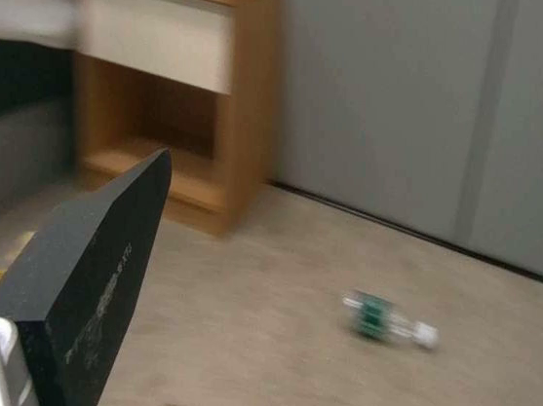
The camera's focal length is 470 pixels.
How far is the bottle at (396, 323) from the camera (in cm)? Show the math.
Physical size ≈ 17.5 cm
Edges: (347, 309), (437, 335)
Size in the image = √((437 - 347)² + (335 - 309)²) = 94 px
Depth = focal length × physical size / size in the image = 470 × 17.5 / 94 = 87.5 cm
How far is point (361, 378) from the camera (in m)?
0.79
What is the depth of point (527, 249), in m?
1.09
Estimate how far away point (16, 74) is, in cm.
107.0
